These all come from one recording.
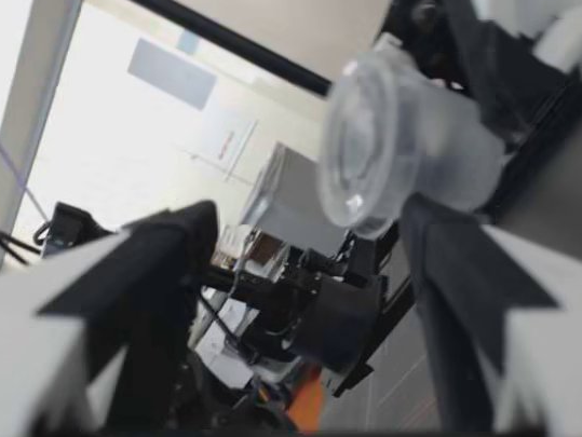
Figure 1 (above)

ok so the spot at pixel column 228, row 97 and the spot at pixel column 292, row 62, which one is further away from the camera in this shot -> spot at pixel column 228, row 97
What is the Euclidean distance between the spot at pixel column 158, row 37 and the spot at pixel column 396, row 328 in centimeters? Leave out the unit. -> 322.9
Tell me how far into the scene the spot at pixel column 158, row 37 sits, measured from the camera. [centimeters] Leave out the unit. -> 368.5
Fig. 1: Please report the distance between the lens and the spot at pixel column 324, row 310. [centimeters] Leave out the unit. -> 77.7
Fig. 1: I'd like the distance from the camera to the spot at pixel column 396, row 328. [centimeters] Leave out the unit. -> 76.4
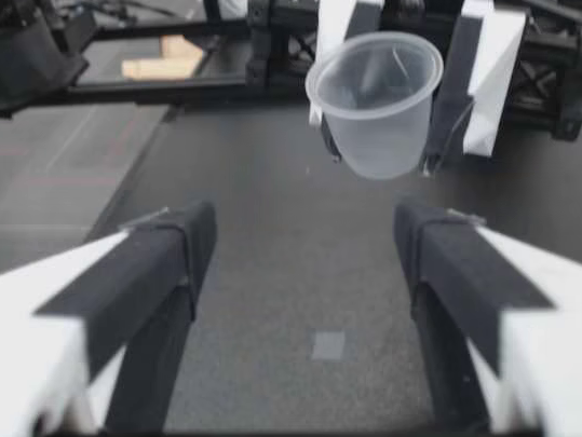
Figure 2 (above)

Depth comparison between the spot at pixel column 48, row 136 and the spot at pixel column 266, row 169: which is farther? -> spot at pixel column 48, row 136
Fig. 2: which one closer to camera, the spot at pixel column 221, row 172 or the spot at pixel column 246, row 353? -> spot at pixel column 246, row 353
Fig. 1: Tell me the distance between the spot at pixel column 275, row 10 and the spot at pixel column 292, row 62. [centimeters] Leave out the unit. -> 10.1
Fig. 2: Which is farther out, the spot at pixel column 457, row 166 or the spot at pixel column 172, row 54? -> spot at pixel column 172, row 54
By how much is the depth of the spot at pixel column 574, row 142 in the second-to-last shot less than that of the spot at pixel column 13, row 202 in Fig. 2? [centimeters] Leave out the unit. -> 158.2
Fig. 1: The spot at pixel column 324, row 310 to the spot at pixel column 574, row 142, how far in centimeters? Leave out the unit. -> 33.3
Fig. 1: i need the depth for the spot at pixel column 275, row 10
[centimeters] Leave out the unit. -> 86.2
